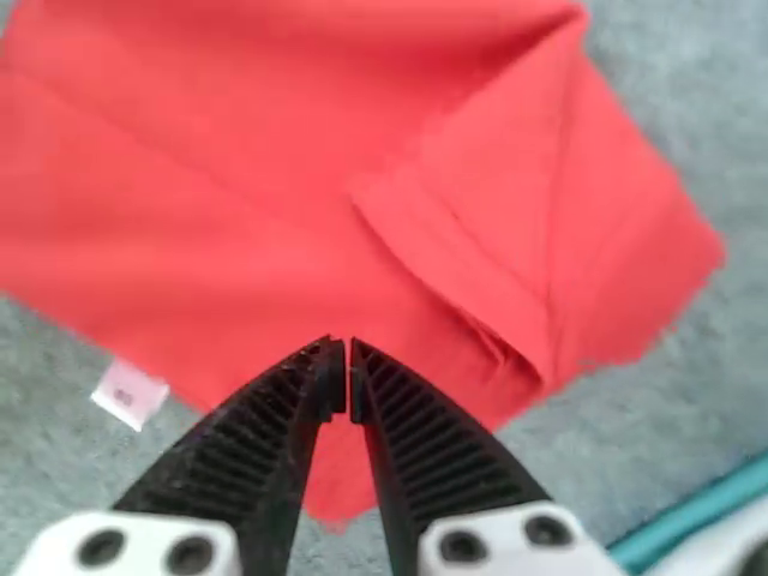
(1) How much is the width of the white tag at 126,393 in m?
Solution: 0.022 meters
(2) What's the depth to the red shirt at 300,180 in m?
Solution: 0.159 meters
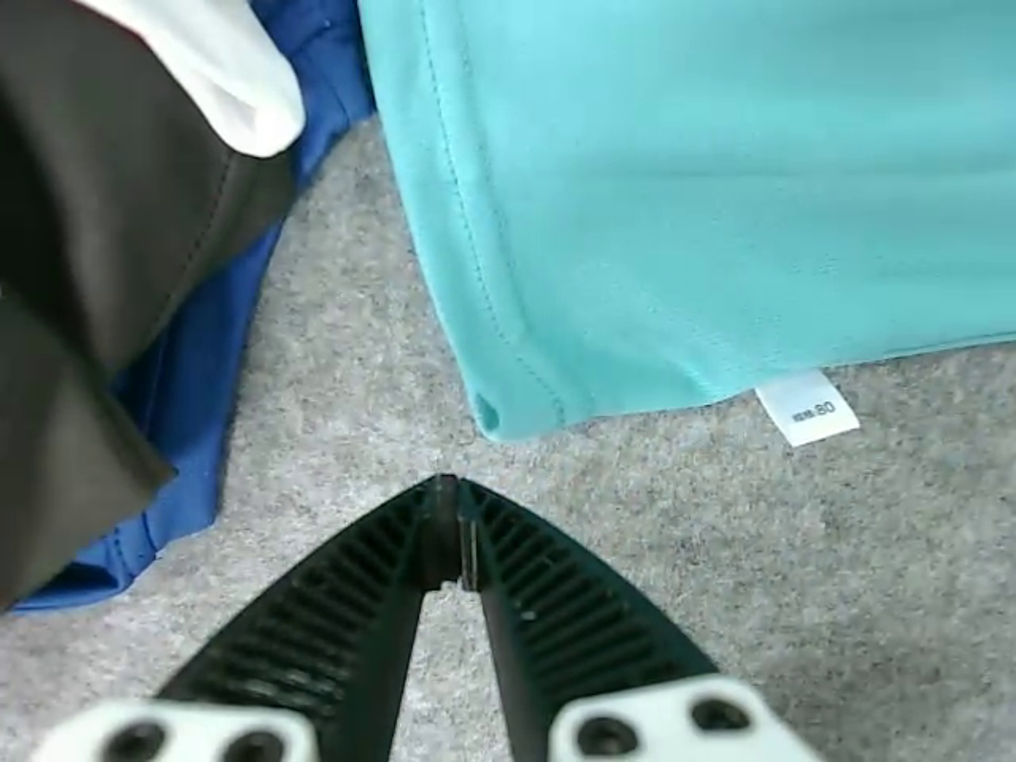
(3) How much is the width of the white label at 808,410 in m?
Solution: 0.017 meters
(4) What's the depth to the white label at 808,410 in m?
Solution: 0.172 meters
